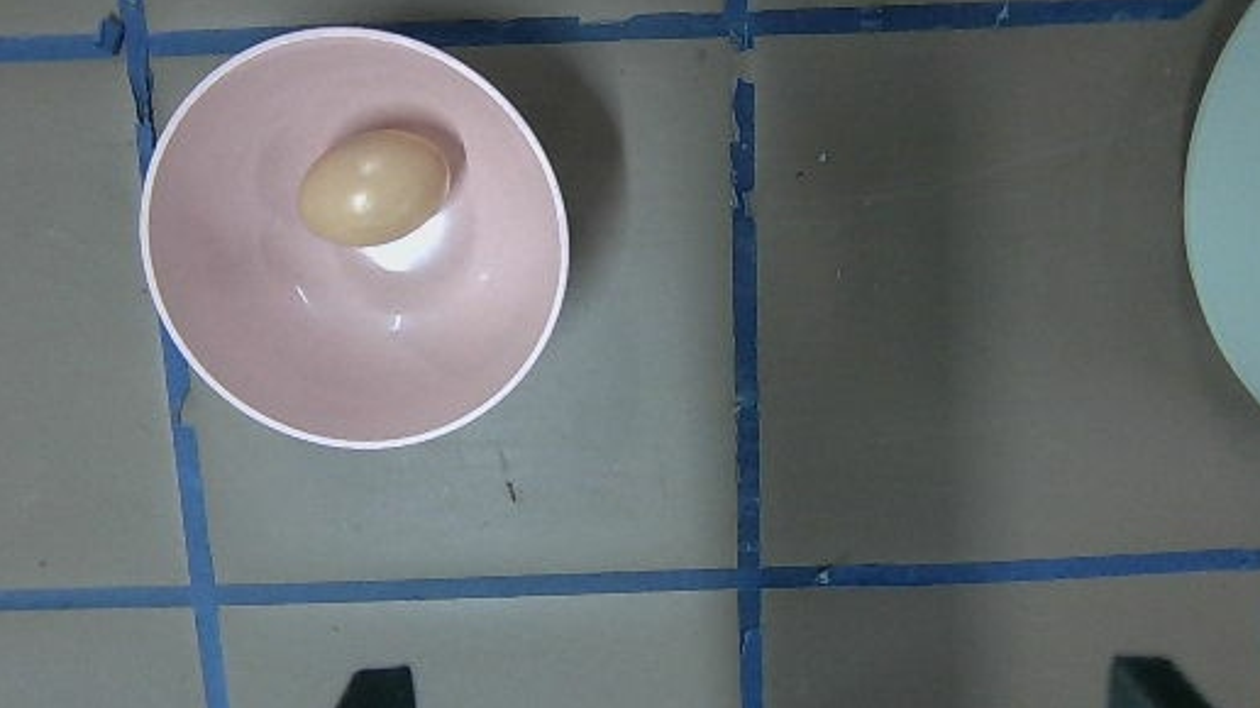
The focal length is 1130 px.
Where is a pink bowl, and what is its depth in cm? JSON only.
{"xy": [347, 345], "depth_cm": 45.1}
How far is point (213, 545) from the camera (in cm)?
49.1
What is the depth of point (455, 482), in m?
0.486
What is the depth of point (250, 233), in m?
0.440
